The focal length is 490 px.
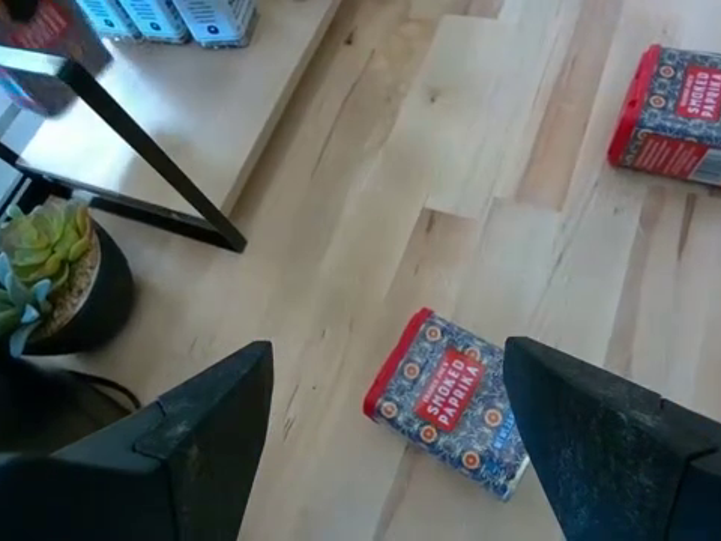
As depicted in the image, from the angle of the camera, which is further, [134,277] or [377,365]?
[134,277]

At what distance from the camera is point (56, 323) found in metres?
0.28

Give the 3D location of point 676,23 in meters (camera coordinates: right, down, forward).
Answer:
(0.229, -0.179, 0.363)

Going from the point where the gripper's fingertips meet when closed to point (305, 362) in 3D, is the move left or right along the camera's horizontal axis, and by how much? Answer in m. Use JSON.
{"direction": "left", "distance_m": 0.041}

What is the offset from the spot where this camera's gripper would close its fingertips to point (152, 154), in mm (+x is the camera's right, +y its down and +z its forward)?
(-112, -80, 136)

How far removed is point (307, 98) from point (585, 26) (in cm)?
22.1

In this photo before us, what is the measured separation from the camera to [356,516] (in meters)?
0.27

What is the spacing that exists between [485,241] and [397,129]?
114 mm

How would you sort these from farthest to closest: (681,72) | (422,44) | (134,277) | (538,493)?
(422,44), (134,277), (681,72), (538,493)

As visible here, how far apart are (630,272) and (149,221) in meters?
0.34

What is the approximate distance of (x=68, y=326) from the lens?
290mm

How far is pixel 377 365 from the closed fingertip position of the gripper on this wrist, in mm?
199

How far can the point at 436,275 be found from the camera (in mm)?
321

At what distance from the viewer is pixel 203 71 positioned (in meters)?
0.37

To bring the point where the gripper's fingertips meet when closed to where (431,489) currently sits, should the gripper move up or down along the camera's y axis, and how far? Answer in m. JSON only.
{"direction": "down", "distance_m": 0.102}

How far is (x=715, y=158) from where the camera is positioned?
0.935 ft

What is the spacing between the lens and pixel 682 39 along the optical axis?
357 mm

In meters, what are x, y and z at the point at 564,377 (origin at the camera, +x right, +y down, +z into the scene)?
(0.034, 0.018, 0.084)

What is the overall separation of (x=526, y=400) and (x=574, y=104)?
1.042ft

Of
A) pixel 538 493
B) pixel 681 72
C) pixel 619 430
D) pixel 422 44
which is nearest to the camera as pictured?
pixel 619 430

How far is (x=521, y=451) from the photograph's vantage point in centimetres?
22.9

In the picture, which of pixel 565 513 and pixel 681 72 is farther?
pixel 681 72

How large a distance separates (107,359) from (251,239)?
0.440ft

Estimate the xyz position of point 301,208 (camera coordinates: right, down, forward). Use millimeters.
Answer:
(-44, -46, 360)

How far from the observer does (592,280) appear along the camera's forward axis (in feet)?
0.99

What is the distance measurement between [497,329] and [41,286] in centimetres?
26.9

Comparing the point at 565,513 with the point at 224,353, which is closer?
the point at 565,513
